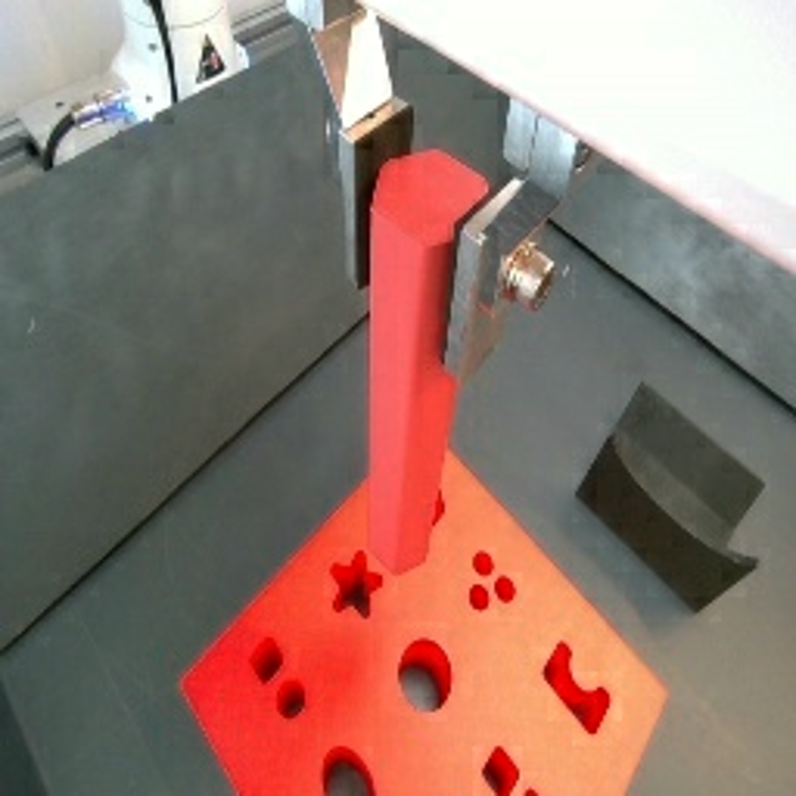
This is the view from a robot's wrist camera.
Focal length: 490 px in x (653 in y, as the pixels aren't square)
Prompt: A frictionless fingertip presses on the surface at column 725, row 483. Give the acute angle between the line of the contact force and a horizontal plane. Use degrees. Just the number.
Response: 35

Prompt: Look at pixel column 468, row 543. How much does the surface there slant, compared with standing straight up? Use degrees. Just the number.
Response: 90

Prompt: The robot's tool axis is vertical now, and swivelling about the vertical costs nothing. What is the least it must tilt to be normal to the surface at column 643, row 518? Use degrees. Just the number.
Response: 90

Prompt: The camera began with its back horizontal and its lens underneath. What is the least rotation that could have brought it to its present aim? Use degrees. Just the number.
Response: 37

